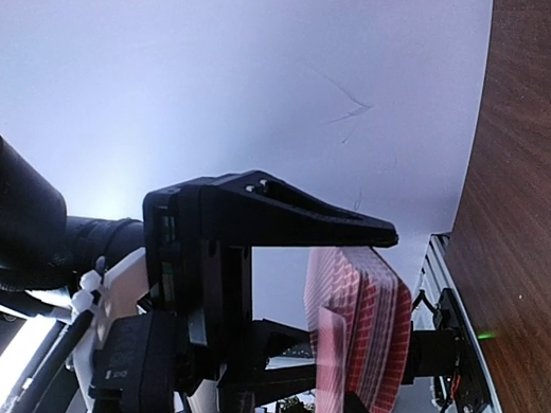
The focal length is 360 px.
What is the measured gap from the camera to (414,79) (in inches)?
17.83

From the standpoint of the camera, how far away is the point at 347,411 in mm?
78

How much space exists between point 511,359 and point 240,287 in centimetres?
30.0

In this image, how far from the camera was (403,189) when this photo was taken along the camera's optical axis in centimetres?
54.4

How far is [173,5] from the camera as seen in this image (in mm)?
444

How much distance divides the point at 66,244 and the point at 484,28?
1.700 ft

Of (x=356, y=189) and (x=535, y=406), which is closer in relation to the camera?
(x=535, y=406)

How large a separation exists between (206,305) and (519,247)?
315 mm

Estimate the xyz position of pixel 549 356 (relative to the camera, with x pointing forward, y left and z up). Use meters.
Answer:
(0.224, -0.232, -0.126)

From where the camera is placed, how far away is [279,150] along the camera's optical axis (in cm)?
53.8

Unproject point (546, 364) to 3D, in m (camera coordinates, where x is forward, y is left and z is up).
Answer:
(0.226, -0.233, -0.135)

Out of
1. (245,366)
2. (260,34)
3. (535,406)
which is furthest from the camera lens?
(260,34)

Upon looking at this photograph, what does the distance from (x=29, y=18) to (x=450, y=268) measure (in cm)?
80.2

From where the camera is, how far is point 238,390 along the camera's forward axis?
0.496ft

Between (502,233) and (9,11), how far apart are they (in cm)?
82.6

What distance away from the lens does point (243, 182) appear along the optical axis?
0.514 ft

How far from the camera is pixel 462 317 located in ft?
1.366

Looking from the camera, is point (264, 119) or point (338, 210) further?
point (264, 119)

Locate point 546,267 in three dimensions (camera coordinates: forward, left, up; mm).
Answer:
(251, -239, -52)

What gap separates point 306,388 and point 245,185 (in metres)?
0.101

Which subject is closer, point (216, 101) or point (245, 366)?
point (245, 366)

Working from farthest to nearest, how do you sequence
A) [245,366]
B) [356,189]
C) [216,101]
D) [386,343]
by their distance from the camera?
[356,189] → [216,101] → [245,366] → [386,343]

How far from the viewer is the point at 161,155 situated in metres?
0.562
